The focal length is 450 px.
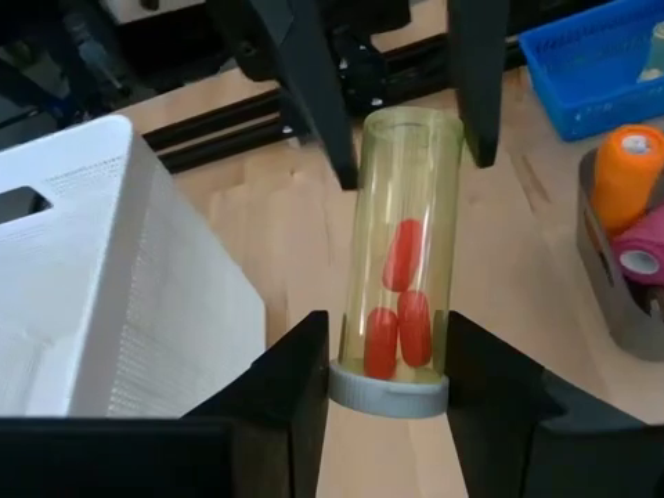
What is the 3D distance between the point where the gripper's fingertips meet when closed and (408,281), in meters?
0.02

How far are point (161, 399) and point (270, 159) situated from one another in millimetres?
398

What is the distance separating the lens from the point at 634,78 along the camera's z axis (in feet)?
1.48

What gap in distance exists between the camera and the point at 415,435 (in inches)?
13.54

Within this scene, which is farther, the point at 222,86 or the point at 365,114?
the point at 222,86

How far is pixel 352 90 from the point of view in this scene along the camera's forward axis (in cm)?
51.4

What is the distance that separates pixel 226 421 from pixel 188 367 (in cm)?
25.7

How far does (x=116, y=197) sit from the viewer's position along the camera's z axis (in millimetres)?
237

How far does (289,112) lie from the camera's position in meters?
0.56

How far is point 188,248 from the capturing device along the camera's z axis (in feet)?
1.01

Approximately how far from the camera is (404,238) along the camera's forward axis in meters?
0.10

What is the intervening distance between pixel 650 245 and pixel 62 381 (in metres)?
0.54

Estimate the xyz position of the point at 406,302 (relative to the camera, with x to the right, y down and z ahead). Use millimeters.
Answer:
(15, 11, 91)

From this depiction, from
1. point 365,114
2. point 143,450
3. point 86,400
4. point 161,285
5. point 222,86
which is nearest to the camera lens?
point 143,450

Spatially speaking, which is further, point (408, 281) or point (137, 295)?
point (137, 295)

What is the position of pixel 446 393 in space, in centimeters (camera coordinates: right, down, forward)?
(2.3, 2.9, 8.9)

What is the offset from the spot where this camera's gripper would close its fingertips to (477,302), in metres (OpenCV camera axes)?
(0.115, 0.026, 0.276)

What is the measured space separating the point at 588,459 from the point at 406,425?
32.4cm

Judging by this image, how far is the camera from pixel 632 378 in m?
0.32

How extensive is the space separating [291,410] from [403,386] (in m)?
0.03

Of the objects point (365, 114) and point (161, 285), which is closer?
point (161, 285)

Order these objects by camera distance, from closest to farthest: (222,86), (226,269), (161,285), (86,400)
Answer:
(86,400) < (161,285) < (226,269) < (222,86)

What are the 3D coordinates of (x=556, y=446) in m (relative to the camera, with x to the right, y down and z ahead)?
(0.028, 0.024, 0.054)

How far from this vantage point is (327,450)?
35.8 cm

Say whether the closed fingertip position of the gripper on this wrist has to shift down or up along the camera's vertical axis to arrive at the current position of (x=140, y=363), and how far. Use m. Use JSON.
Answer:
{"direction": "down", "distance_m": 0.038}

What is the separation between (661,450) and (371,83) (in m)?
0.52

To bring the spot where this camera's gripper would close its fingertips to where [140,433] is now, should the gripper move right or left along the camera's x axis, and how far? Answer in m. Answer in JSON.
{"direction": "left", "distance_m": 0.026}
